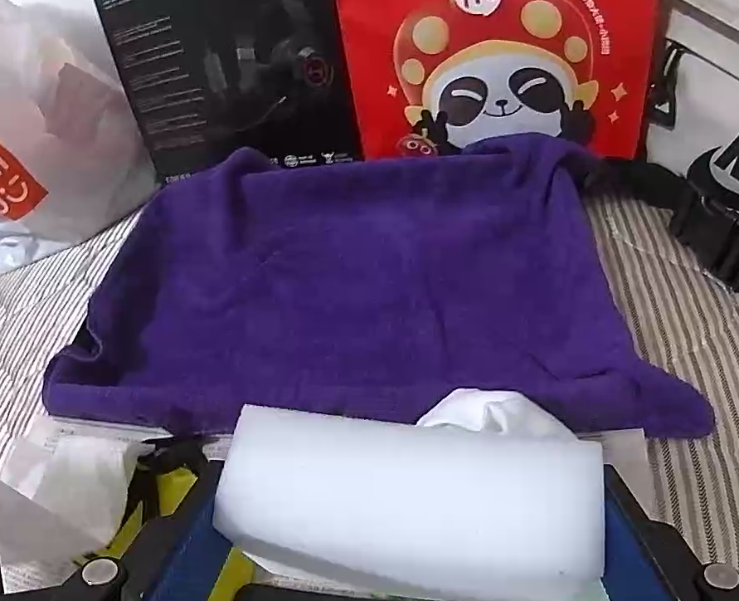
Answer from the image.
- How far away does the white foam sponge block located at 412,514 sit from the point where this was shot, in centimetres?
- Depth: 9.0 cm.
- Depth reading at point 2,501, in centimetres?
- I'd estimate 16.3 cm.
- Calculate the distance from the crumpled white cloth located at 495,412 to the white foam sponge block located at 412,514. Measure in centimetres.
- 10.6 cm or so.
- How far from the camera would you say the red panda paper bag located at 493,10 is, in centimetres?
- About 30.8 cm from the camera.
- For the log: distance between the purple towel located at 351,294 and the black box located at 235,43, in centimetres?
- Somewhere around 23.0 cm.
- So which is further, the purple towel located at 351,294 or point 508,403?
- The purple towel located at 351,294 is deeper.
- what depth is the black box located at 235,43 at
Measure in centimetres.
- That's 36.5 cm.
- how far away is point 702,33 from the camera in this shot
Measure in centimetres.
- I'd estimate 26.3 cm.
